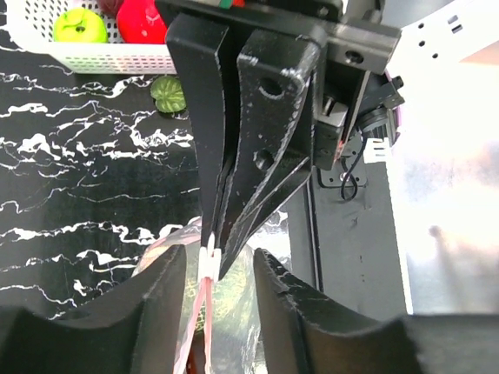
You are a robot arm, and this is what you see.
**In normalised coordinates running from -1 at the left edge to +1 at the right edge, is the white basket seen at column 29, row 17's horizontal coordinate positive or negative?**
negative

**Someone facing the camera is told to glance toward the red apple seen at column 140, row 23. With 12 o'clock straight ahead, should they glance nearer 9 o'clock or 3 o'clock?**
3 o'clock

